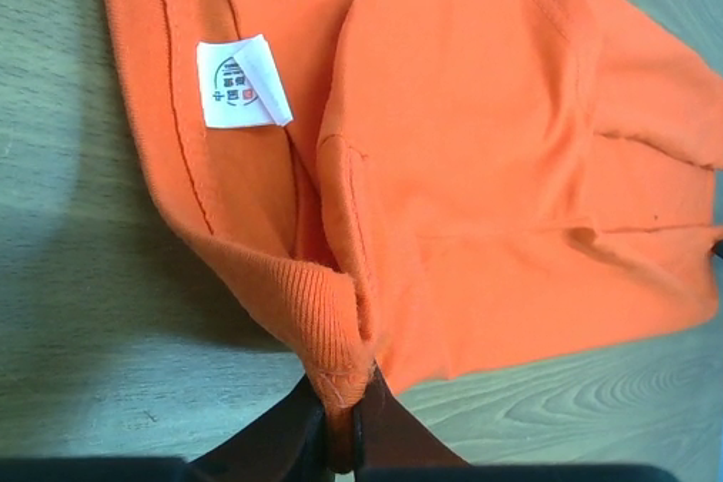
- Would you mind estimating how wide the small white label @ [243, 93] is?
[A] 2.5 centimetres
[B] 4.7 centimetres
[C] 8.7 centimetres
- A
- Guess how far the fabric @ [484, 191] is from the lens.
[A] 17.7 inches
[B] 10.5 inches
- B
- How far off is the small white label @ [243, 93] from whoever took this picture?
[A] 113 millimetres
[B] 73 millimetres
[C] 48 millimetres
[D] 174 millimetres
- D
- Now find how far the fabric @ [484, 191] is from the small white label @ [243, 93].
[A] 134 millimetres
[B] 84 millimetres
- A
